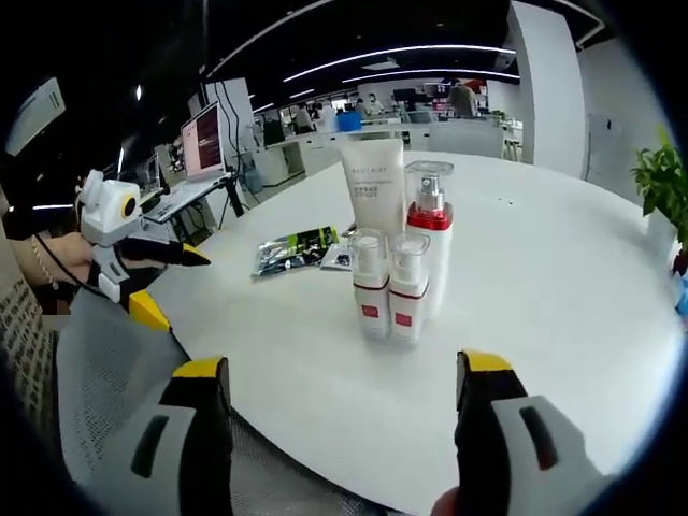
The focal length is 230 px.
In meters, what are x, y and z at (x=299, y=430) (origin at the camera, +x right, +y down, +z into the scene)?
(-0.039, 0.157, 0.157)

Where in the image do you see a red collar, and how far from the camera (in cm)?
(430, 218), 17.0 cm

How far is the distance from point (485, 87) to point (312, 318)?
5.745 meters

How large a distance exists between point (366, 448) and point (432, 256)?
0.176 m

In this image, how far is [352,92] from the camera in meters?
4.419

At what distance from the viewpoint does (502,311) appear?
217 millimetres

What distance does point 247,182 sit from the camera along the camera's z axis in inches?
134.47

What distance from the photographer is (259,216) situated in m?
0.599

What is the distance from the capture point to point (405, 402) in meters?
0.166

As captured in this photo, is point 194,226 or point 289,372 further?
point 194,226

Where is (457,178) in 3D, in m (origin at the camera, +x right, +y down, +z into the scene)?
(0.352, -0.237, 0.599)

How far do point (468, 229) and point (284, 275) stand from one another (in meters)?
0.334

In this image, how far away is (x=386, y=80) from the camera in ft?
13.274

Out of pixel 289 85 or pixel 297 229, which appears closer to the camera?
pixel 297 229

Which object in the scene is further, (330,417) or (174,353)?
(174,353)

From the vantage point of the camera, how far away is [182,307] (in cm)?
32.5

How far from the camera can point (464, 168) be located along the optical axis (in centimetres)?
68.7

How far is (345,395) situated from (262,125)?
3843 mm
